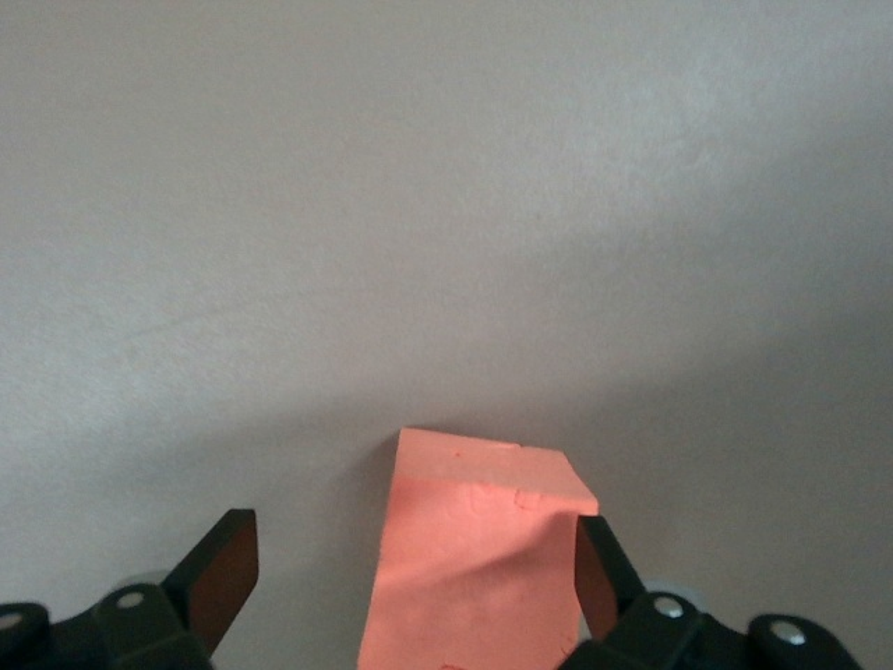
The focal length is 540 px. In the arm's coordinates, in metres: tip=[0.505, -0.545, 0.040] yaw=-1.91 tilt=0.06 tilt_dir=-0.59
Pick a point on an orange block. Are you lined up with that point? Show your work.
Orange block: pixel (472, 593)
Spot straight below the gripper: (416, 545)
Offset right in the image ~ 0.016 m
Offset up in the image ~ -0.007 m
Image right, in the arm's axes = (cos(yaw), sin(yaw)) = (cos(-1.91), sin(-1.91)) = (-0.333, -0.943)
Image up, in the arm's axes = (-sin(yaw), cos(yaw)) = (0.943, -0.333)
Move = offset right * image right + offset up * image up = 0.016 * (-0.333, -0.943) + (-0.007) * (0.943, -0.333) = (-0.012, -0.013) m
Target = tip + move = (0.505, -0.545) + (-0.012, -0.013) = (0.493, -0.558) m
Length of the move = sqrt((-0.012)**2 + (-0.013)**2) = 0.018 m
Lined up (within 0.02 m)? 0.018 < 0.02, so yes
